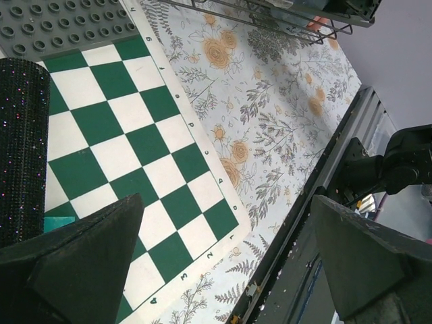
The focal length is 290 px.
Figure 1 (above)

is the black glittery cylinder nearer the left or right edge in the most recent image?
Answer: left
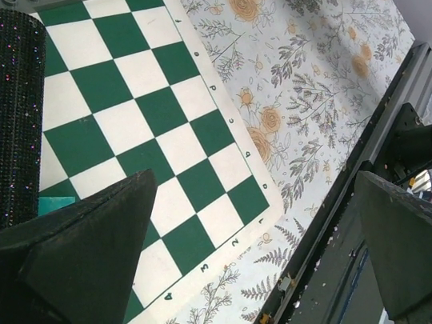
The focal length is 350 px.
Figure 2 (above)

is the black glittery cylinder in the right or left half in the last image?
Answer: left
